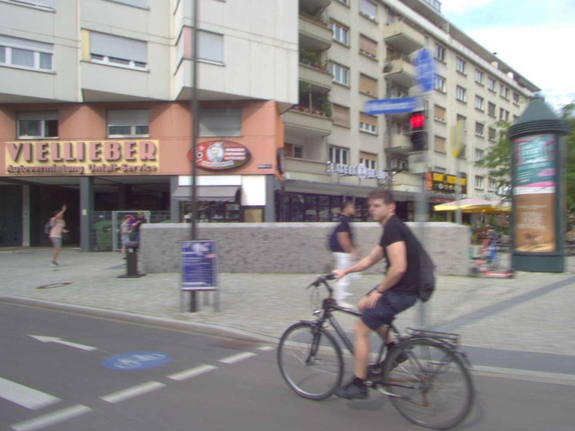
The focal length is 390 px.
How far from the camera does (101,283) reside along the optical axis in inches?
393

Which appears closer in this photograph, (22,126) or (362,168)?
(22,126)

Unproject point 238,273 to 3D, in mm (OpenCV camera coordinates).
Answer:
(-1400, 1612, 11323)

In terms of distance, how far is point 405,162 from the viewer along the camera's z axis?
1283 inches

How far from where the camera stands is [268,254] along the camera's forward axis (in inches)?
443

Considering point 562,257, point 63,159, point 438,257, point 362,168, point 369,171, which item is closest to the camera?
point 438,257

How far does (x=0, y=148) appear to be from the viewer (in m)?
19.6

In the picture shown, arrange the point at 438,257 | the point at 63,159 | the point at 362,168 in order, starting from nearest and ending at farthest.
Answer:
the point at 438,257 → the point at 63,159 → the point at 362,168

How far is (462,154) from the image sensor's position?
461 inches

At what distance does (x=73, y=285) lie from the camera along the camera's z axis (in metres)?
9.94

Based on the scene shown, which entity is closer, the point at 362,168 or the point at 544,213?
the point at 544,213

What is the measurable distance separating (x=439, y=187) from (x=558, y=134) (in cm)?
2114

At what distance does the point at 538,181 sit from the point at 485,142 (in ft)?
115

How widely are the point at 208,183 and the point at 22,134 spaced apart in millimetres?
9478

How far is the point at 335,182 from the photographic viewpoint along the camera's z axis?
26.8m

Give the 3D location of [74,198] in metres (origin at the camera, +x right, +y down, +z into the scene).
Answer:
(-14.43, -1.12, 27.11)

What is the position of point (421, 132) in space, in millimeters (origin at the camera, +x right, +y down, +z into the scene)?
(1821, -1082, 5265)

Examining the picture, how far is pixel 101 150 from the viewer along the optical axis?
1907 cm

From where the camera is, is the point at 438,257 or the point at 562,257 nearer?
the point at 438,257

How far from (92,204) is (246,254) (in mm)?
11702

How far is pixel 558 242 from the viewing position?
37.1ft

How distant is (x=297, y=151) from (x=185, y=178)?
443 inches

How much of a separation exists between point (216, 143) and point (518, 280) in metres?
13.5
